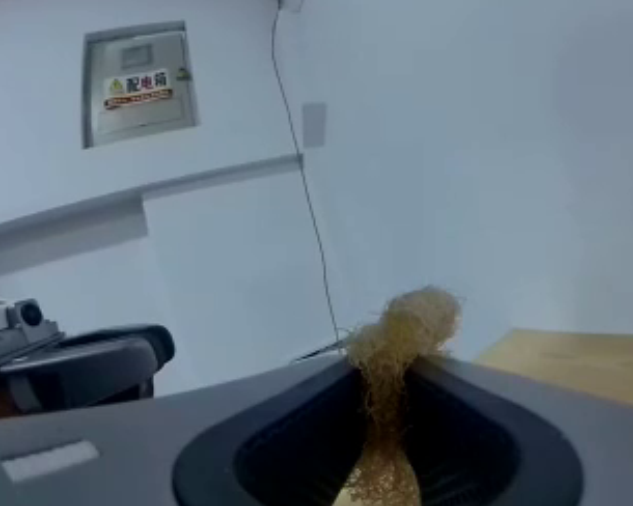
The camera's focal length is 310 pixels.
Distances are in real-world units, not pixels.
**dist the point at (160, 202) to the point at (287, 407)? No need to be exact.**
125 cm.

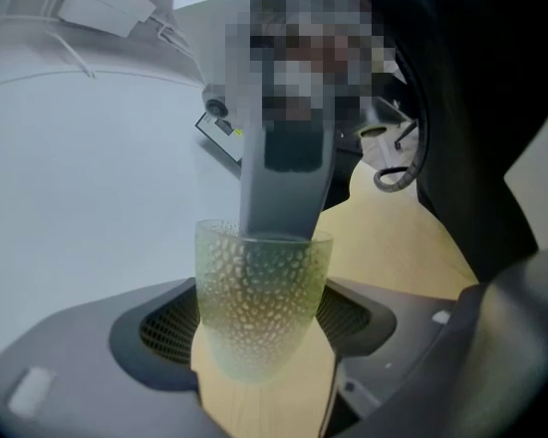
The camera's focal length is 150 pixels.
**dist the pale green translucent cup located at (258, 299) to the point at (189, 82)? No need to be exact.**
290 cm.

